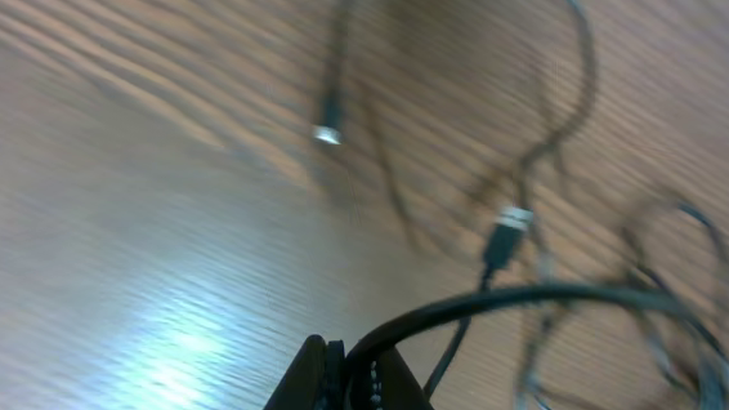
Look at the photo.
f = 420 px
Operator: depth of the surface at <323, 330>
Answer in centimetres.
Robot: 23.6cm
Operator: From the surface at <345, 34>, how far is the surface at <401, 382> (centimetres)?
Robot: 20.7cm
Operator: Compute the depth of the black plug seen at <508, 230> in camera coordinates. Answer in centimetres.
Robot: 25.3cm
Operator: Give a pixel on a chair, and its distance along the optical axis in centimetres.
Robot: not visible
